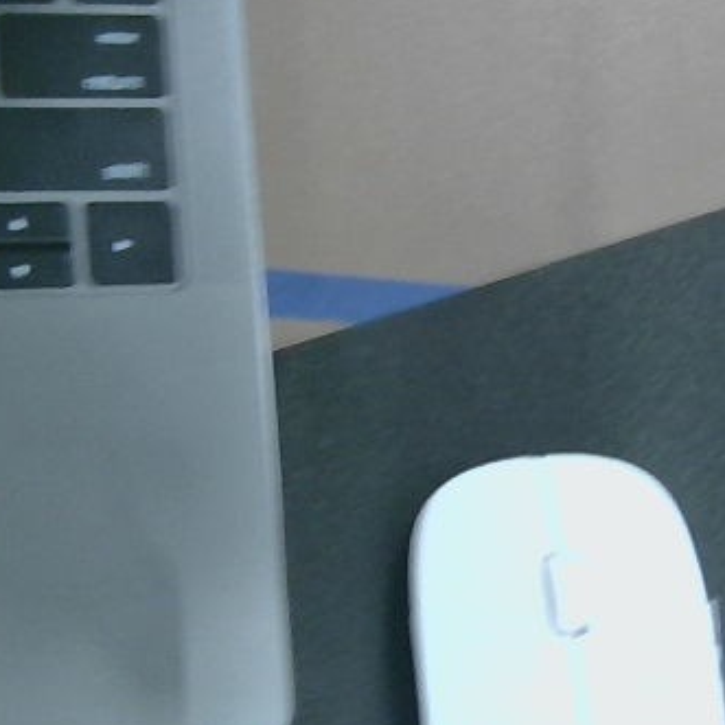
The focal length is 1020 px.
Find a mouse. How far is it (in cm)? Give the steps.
Pixel: (564, 616)
Endpoints: (416, 694), (721, 666)
Size in the image = √((721 - 416)² + (694 - 666)²) = 306 px
True size ≈ 6.5 cm
Depth = focal length · true size / size in the image = 1020 · 6.5 / 306 = 21.7 cm
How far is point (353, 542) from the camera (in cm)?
21.1
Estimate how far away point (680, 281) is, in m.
0.23
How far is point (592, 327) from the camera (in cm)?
22.1
